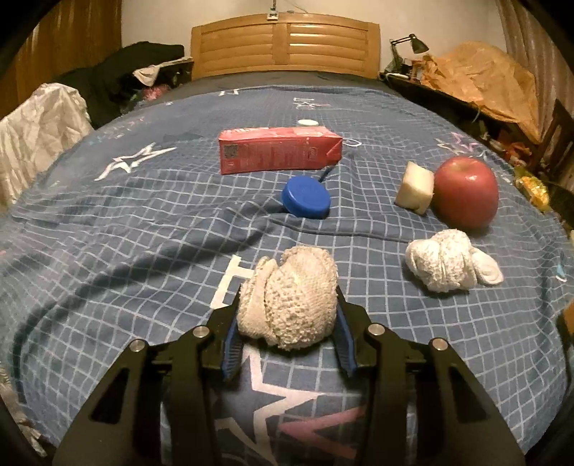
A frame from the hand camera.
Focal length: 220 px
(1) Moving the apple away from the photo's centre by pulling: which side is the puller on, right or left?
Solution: Right.
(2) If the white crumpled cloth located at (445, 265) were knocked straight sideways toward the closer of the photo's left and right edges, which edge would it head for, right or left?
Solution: Right.
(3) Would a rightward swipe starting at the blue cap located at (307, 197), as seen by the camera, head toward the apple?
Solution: Yes.
